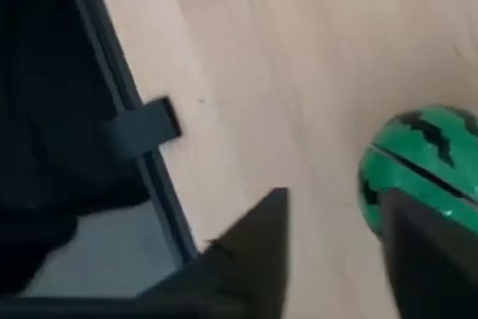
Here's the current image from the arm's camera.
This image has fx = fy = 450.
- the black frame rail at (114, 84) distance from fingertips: 5 inches.
